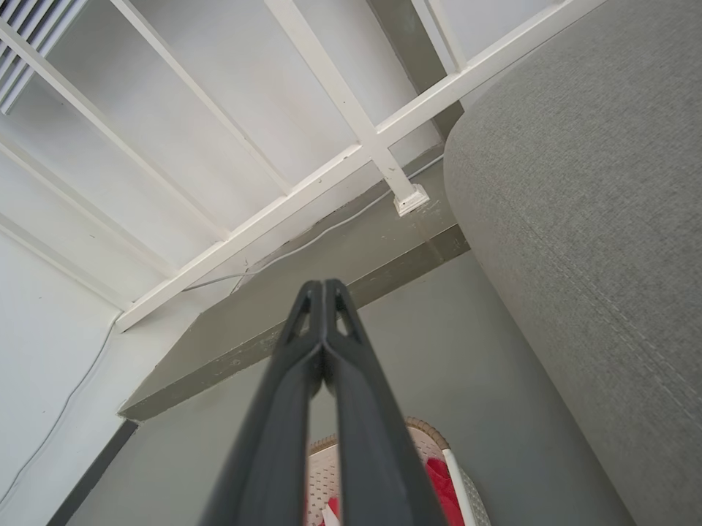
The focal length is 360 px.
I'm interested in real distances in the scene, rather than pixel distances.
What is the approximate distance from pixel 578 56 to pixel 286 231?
2.751ft

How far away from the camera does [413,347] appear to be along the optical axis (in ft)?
2.131

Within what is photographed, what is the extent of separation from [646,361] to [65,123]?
1154mm

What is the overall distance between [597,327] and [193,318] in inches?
42.70

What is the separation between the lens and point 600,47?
304 mm

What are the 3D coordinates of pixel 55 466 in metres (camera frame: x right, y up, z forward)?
(-0.800, -0.558, 0.867)

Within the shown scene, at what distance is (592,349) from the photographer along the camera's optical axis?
213mm

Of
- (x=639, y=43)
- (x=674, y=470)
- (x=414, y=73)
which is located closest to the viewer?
(x=674, y=470)

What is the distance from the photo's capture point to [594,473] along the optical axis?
0.408 metres

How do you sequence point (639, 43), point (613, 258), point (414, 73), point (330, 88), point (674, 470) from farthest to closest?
point (414, 73)
point (330, 88)
point (639, 43)
point (613, 258)
point (674, 470)

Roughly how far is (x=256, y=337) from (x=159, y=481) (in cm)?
41.1

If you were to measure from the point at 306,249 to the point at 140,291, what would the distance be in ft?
1.627

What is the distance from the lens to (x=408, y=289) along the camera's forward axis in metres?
0.744

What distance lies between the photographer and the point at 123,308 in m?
0.908

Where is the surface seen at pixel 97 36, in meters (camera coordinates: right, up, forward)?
(-0.569, 0.514, 0.728)

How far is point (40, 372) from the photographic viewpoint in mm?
820

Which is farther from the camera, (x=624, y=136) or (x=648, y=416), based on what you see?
(x=624, y=136)

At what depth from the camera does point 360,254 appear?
0.798 meters

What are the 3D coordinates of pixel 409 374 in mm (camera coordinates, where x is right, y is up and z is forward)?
(97, -187, 618)

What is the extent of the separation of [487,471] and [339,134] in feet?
2.575

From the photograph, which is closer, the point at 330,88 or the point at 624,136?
the point at 624,136

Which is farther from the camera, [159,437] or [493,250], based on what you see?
[159,437]

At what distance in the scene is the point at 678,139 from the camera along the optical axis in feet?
0.694
